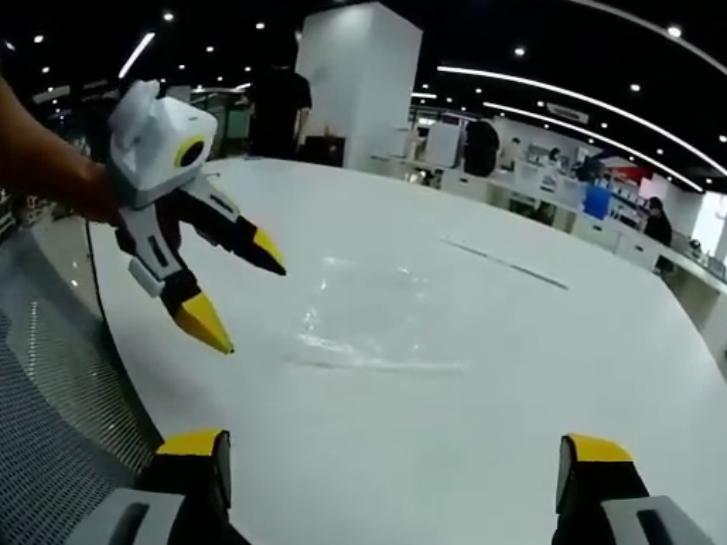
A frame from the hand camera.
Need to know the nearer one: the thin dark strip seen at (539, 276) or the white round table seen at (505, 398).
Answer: the white round table
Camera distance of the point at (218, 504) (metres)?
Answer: 0.061 metres
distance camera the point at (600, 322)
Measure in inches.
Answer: 15.3 inches
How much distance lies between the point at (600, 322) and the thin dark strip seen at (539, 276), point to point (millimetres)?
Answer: 165 millimetres
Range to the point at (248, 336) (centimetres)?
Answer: 28.7 centimetres
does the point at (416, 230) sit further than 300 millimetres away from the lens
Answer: yes
